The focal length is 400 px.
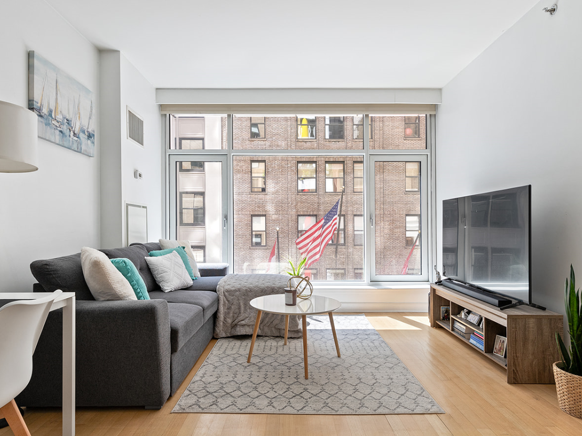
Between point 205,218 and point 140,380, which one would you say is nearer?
point 140,380

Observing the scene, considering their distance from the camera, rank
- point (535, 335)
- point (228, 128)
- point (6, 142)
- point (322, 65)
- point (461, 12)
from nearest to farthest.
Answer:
point (6, 142) < point (535, 335) < point (461, 12) < point (322, 65) < point (228, 128)

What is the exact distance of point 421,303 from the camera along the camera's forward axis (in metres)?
4.95

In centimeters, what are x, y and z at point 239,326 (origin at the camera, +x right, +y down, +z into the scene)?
(-48, 101, 372)

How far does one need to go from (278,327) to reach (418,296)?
2061mm

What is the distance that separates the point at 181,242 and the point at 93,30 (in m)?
2.27

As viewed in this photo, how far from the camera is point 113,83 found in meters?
3.85

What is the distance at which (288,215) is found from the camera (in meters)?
5.28

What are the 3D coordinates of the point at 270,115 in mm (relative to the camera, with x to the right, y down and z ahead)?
(-269, -1333, 5230)

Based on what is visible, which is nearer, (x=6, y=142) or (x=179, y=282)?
(x=6, y=142)

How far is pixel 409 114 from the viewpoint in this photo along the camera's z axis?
208 inches

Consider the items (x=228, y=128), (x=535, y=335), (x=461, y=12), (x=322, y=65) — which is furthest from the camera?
(x=228, y=128)

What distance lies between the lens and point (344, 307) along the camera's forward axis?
491 centimetres

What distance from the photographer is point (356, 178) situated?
17.4 ft

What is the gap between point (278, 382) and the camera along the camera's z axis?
266 centimetres

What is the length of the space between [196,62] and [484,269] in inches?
133

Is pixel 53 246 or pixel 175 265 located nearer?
pixel 53 246

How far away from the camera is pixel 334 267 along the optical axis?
17.3 feet

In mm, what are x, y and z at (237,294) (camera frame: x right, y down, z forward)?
(-499, 710, 3700)

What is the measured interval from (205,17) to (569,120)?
277 centimetres

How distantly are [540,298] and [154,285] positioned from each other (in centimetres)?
315

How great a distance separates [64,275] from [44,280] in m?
0.10

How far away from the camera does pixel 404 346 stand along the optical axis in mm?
3526
